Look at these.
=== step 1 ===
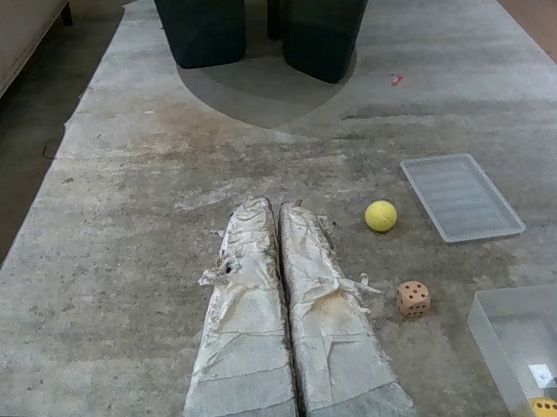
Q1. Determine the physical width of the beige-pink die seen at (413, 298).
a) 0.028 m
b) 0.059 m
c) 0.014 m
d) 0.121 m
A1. b

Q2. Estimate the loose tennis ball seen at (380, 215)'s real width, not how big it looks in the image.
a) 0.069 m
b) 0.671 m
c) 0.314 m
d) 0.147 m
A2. a

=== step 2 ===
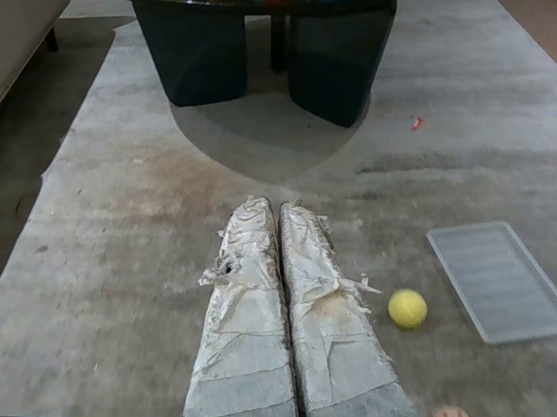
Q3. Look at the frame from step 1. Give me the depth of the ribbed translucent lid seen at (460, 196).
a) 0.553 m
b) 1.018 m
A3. b

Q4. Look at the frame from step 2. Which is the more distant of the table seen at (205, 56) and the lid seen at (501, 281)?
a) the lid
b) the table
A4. b

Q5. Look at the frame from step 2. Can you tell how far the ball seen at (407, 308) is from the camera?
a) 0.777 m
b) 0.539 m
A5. a

